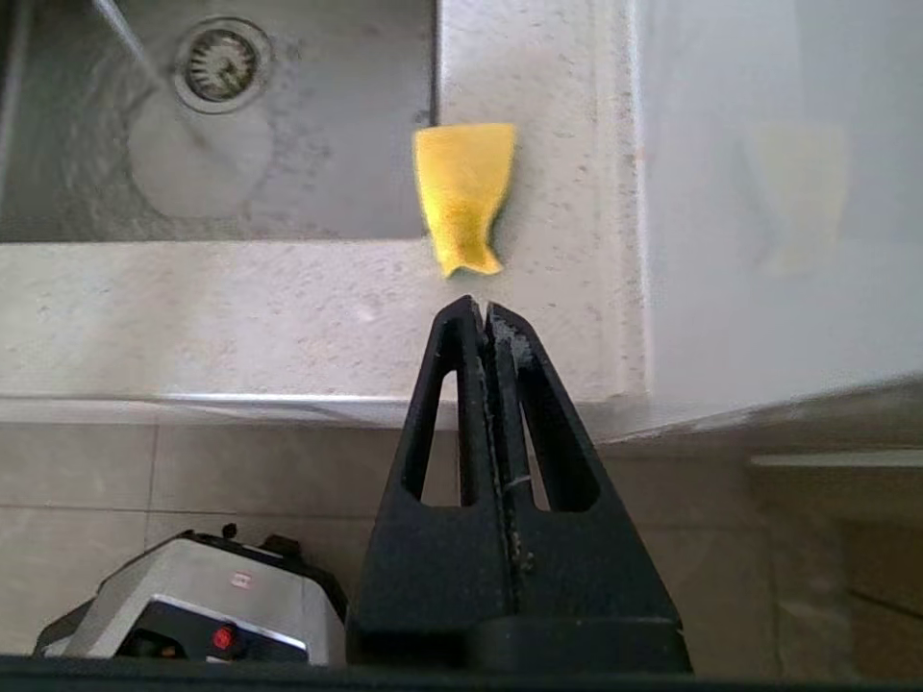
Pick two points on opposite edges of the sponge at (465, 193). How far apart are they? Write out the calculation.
Physical size ≈ 9.4 cm
Edge pixels: (465, 124), (465, 270)
Size in pixels = 270 − 124 = 146 px
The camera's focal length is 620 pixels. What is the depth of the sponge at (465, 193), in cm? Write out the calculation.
Distance = focal length × physical size ÷ size in pixels = 620 × 9.4 ÷ 146 = 39.9 cm
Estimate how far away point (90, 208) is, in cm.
66.3
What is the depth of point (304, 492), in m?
1.39
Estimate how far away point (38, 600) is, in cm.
133.6
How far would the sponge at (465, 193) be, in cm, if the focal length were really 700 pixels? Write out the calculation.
Distance = focal length × physical size ÷ size in pixels = 700 × 9.4 ÷ 146 = 45.1 cm
